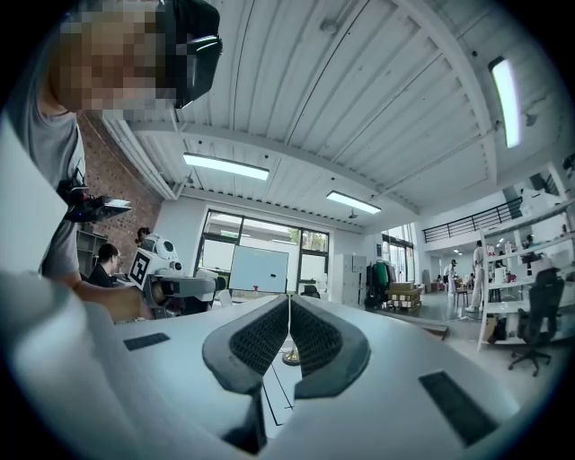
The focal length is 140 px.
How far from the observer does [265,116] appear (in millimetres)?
1288

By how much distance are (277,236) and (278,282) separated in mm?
1295

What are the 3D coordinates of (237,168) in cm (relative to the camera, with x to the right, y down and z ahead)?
(-67.4, -81.1, 167.4)

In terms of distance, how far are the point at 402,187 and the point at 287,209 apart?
265.4cm

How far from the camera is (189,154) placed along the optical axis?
141.8 cm

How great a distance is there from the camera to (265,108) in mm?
1190

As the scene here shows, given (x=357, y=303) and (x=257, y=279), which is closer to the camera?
(x=257, y=279)

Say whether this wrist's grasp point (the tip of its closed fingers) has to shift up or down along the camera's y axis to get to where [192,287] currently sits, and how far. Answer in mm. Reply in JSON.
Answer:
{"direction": "down", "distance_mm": 35}

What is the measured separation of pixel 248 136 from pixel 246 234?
2.42 m

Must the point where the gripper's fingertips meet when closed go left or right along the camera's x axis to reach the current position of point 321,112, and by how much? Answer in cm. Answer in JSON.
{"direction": "right", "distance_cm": 36.2}

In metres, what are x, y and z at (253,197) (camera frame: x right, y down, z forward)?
(-0.825, -0.769, 3.178)

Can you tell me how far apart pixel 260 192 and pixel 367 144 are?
223.0 cm

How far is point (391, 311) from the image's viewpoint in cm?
290.1

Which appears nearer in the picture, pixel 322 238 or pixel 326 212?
pixel 326 212

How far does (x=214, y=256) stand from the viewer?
3.11 metres

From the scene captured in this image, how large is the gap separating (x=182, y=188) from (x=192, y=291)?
3.73 m

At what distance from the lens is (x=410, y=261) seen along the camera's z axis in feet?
17.00

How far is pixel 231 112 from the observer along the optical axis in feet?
3.98

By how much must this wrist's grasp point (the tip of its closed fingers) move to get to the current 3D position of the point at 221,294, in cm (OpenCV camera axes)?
(-80.8, 74.4, 137.6)

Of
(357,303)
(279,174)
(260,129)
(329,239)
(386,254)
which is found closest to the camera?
(260,129)

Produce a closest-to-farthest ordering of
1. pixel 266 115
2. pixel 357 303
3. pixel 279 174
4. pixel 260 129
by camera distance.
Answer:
pixel 266 115, pixel 260 129, pixel 279 174, pixel 357 303

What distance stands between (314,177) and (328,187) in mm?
393

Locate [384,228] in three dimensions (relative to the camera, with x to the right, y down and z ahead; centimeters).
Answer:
(282.3, -1.5, 354.0)

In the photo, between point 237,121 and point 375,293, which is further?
point 375,293

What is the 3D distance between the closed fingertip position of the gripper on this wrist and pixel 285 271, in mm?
2972

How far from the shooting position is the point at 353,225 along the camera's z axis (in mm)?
4180

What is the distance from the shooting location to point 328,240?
415.6 cm
